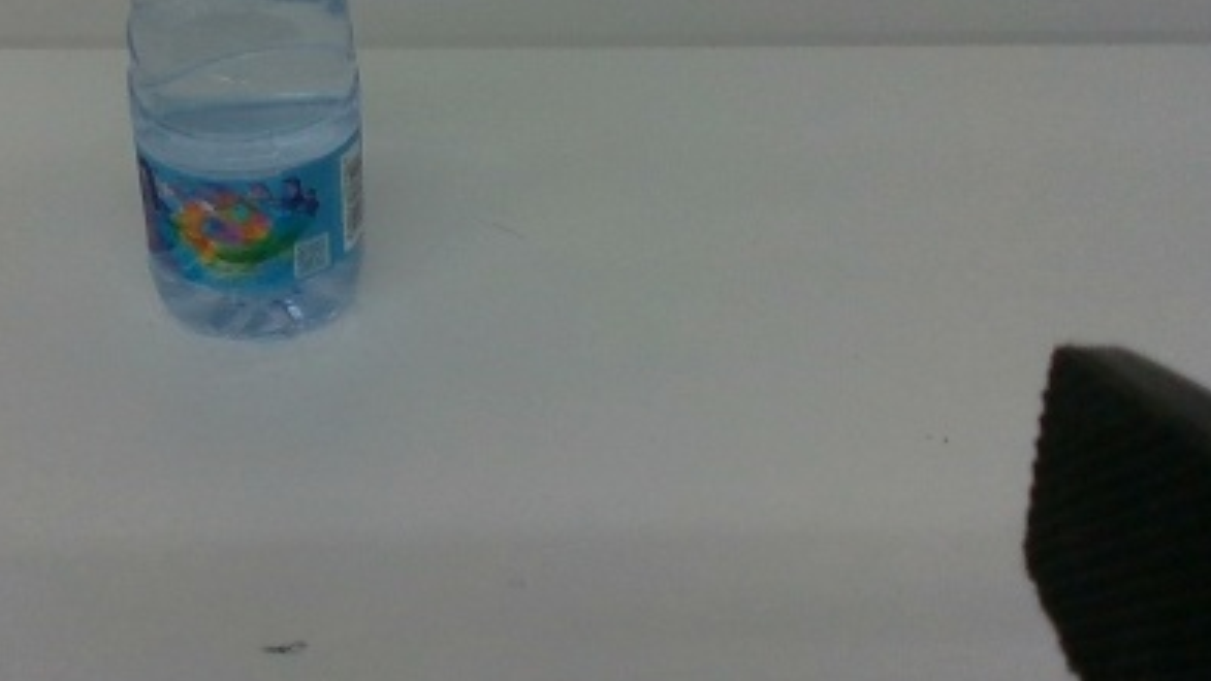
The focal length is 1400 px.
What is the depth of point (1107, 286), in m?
0.455
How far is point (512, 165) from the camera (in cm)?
51.8
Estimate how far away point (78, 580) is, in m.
0.340
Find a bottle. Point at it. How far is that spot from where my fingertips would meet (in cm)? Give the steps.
Where the fingertips would meet: pixel (507, 517), depth ≈ 11.9 cm
Bottle: pixel (240, 29), depth ≈ 36.1 cm
Forward = object depth − fingertip depth = 36.1 − 11.9 = 24.2 cm
Right of the fingertips ≈ -5.4 cm
Down from the fingertips ≈ -6.1 cm
Distance = √(forward² + right² + down²) = √(24.2² + (-5.4)² + (-6.1)²) = 25.5 cm
